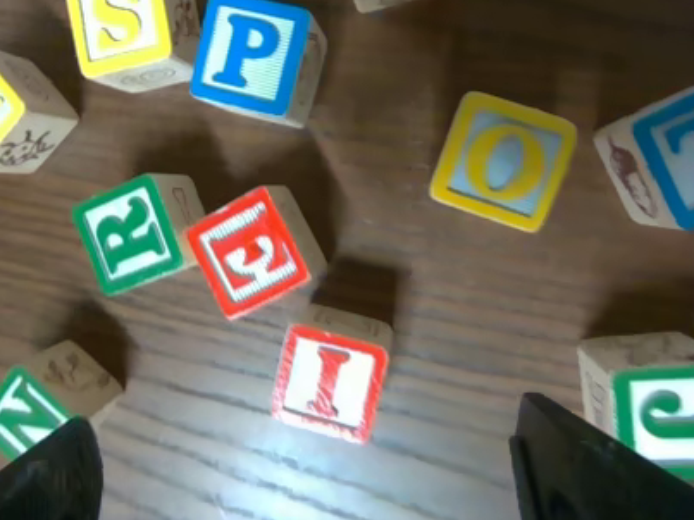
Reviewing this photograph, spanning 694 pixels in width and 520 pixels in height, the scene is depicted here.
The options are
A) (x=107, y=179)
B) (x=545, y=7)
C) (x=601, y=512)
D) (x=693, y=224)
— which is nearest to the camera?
(x=601, y=512)

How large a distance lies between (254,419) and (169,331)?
0.143 ft

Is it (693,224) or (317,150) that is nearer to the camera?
(693,224)

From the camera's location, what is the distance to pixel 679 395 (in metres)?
0.151

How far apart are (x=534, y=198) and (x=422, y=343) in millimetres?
62

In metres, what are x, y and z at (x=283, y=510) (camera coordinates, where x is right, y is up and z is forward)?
(-0.023, -0.090, 0.200)

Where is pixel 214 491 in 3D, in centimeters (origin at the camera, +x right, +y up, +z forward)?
(-4.9, -8.5, 20.2)

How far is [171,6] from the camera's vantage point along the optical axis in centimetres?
15.8

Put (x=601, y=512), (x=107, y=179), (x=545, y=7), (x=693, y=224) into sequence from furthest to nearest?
(x=107, y=179) > (x=545, y=7) > (x=693, y=224) > (x=601, y=512)

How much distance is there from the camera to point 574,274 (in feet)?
0.591

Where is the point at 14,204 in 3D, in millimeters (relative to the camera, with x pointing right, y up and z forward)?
(-125, 21, 198)

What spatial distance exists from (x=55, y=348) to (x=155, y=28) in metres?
0.117

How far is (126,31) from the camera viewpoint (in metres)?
0.155

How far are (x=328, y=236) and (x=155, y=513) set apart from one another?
12.5 cm

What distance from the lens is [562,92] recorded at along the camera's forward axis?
174 millimetres

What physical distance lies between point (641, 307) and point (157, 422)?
16.7cm

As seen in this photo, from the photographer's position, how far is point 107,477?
207 millimetres

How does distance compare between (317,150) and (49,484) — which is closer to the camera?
(49,484)

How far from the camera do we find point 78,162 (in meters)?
0.193

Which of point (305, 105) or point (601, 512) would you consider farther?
point (305, 105)

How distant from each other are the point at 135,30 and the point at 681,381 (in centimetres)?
17.5

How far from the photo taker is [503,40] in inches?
6.84

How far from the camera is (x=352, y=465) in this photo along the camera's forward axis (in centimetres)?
19.5
